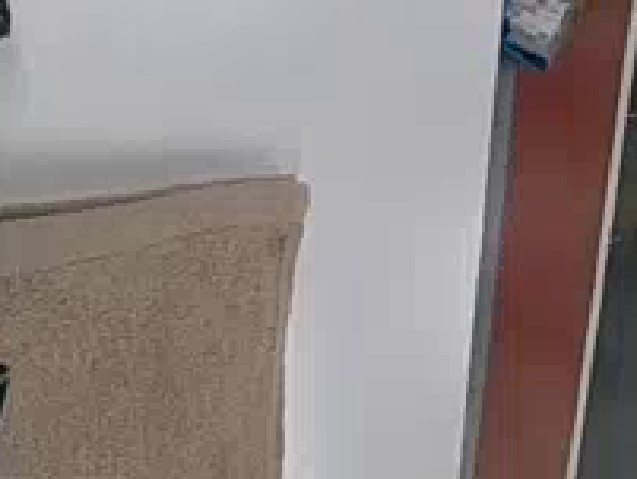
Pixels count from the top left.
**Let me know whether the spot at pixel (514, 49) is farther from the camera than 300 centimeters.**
no

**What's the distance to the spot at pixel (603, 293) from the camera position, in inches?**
roughly 120 inches

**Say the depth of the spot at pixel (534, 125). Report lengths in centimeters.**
roughly 224 centimeters

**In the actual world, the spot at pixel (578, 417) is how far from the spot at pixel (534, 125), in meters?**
roughly 1.48 meters

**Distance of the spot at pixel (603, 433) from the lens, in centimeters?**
roughly 343 centimeters

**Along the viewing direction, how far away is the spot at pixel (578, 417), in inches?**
roughly 122 inches

